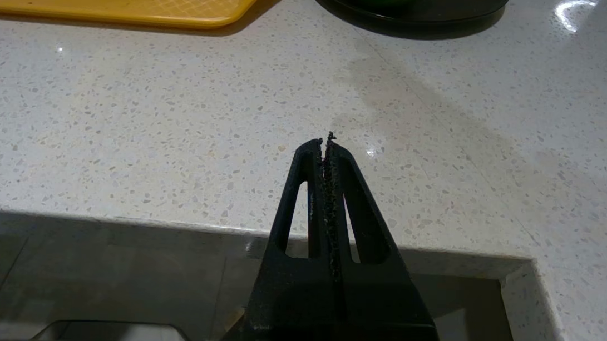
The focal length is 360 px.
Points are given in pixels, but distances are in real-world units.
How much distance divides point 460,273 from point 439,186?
2.14 inches

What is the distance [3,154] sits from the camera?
8.32 inches

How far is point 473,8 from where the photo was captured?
323mm

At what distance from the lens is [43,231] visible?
20.3 centimetres

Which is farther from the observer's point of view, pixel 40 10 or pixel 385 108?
pixel 40 10

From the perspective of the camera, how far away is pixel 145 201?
0.660 feet

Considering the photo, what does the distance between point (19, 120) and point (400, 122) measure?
0.259 m

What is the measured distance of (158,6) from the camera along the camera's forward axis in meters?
0.298

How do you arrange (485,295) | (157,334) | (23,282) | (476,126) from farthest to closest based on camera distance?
(23,282) > (157,334) > (476,126) > (485,295)

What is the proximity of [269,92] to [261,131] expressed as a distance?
0.126ft

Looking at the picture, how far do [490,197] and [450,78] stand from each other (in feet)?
0.356

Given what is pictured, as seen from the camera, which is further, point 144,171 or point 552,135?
point 552,135

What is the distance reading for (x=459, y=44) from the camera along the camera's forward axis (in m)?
0.311

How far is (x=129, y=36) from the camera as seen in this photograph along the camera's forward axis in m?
0.284

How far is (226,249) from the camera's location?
207mm

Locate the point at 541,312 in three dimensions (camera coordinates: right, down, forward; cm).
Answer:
(12.6, 7.5, 19.1)

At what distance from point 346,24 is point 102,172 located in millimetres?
231

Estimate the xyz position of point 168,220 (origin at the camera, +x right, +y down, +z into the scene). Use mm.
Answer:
(-75, 28, 196)

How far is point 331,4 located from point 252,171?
201mm

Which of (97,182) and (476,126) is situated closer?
(97,182)

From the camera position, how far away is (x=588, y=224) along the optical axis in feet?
0.709

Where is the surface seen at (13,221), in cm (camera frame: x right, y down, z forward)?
(-16.9, 3.0, 19.8)

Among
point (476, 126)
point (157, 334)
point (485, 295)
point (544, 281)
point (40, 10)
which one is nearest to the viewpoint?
point (544, 281)
